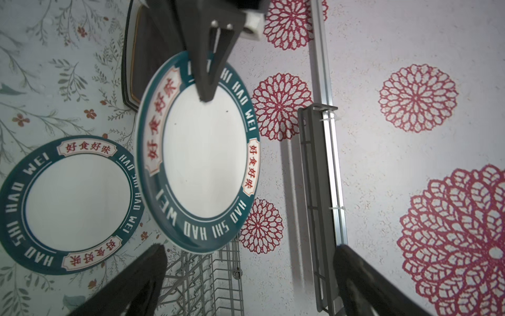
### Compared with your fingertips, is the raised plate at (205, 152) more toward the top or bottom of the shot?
top

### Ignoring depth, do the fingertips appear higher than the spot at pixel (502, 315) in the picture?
yes

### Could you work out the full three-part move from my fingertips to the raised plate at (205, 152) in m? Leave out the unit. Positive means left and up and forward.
+0.050, +0.006, +0.107

